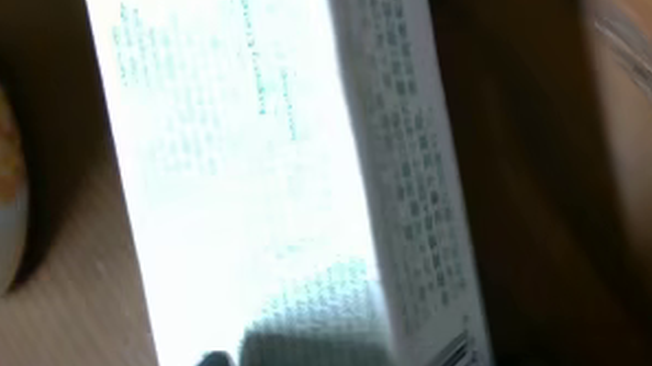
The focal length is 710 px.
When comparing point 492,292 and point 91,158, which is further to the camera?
point 91,158

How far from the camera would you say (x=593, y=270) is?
3.49 inches

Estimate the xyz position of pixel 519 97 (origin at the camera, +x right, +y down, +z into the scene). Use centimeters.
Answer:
(2.5, -1.1, 9.0)

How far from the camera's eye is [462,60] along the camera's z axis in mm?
94

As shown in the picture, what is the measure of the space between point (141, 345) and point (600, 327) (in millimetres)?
90

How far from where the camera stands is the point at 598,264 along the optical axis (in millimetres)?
88

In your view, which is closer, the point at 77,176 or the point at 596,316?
the point at 596,316

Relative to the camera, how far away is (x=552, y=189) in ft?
0.294

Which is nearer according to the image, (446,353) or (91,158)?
(446,353)

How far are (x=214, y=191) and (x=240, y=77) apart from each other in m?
0.015

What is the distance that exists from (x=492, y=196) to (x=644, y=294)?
0.88 inches

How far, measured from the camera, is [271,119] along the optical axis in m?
0.081

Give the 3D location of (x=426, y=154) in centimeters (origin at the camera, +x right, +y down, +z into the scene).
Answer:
(1.2, -0.3, 8.4)

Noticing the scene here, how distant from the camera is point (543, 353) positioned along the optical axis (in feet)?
0.310

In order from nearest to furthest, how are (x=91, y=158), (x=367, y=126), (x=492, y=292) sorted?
1. (x=367, y=126)
2. (x=492, y=292)
3. (x=91, y=158)

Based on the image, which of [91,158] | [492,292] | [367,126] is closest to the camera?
[367,126]

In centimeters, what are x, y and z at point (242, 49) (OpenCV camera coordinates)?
(-0.9, -1.5, 8.2)

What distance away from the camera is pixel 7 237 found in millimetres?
149

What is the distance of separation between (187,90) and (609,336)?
0.061 meters

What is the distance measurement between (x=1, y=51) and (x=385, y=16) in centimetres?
10.5

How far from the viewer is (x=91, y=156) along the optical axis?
5.57 inches

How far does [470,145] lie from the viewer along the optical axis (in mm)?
95

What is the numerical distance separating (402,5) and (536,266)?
38mm
